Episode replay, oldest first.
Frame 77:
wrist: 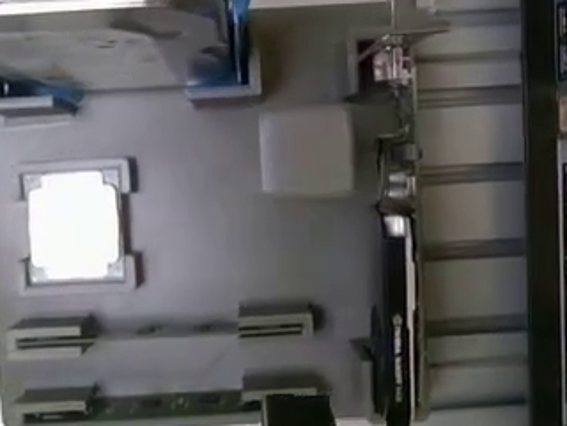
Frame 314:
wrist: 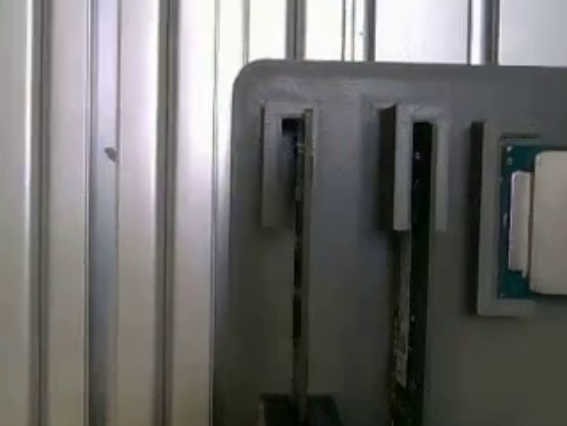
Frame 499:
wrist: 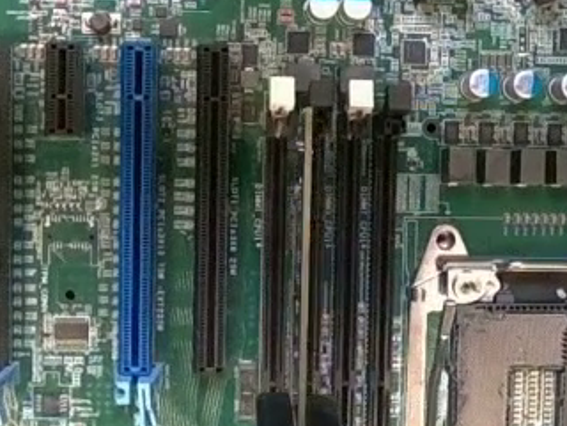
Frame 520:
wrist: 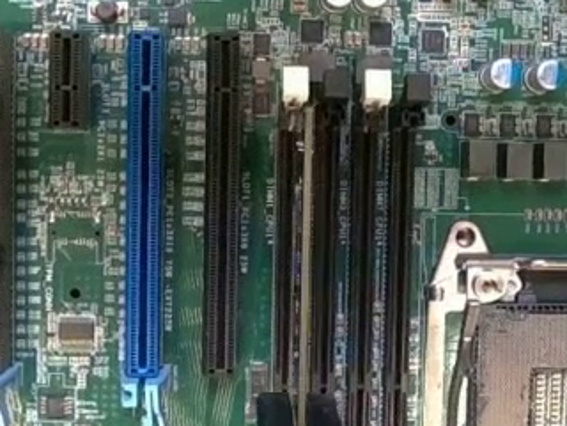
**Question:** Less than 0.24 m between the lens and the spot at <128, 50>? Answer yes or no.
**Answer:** Yes

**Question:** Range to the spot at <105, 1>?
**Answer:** 0.183 m

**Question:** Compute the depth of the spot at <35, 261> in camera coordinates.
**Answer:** 0.187 m

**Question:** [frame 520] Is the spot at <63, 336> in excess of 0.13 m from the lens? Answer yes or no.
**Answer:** Yes

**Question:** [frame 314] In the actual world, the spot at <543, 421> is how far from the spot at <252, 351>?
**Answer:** 0.093 m

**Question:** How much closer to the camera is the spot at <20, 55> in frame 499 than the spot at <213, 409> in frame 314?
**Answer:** 0.034 m

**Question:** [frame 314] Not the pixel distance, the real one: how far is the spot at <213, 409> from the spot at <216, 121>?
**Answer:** 0.092 m

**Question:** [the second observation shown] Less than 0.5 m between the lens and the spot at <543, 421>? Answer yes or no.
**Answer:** Yes

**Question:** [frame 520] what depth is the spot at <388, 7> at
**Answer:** 0.192 m

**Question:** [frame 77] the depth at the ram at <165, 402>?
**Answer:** 0.344 m

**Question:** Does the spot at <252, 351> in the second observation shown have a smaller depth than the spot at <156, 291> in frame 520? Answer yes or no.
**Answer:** No

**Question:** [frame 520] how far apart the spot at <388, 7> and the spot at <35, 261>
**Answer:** 0.119 m

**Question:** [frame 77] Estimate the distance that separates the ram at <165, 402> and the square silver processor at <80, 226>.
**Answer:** 0.096 m

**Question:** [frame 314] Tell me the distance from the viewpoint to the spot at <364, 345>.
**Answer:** 0.217 m

